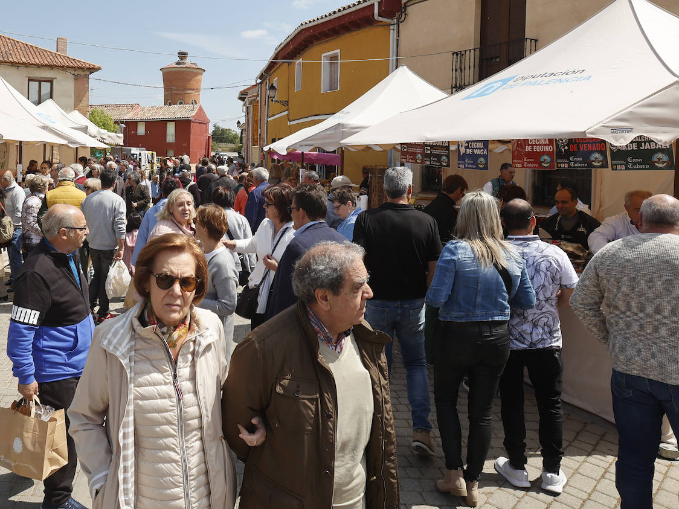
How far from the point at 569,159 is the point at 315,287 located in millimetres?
5601

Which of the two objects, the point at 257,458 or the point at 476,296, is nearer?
the point at 257,458

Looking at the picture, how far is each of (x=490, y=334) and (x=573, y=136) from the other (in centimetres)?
204

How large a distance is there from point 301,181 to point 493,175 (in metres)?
4.00

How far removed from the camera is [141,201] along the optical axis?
9.88 m

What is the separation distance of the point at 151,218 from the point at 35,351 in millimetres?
3178

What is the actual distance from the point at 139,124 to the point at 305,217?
64.7 meters

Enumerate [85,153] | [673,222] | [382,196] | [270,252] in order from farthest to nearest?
1. [85,153]
2. [382,196]
3. [270,252]
4. [673,222]

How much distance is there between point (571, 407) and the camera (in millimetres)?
5584

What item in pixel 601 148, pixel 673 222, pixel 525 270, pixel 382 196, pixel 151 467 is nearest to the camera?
pixel 151 467

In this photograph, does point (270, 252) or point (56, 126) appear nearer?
point (270, 252)

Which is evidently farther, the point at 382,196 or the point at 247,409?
the point at 382,196

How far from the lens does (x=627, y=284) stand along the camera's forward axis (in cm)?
333

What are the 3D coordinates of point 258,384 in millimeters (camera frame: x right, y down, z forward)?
(-288, 465, 2163)

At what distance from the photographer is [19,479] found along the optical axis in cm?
399

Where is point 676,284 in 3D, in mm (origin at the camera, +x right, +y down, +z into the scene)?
(1724, 155, 3205)

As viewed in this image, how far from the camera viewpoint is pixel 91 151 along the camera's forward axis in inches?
1481

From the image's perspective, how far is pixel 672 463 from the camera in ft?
15.0

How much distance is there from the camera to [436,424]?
5.20 metres

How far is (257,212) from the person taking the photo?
9388 millimetres

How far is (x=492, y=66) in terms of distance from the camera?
1347 cm

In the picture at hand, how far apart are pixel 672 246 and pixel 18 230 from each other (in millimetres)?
8739

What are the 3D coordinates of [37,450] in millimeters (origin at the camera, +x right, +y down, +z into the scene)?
(-1589, 1029, 3136)
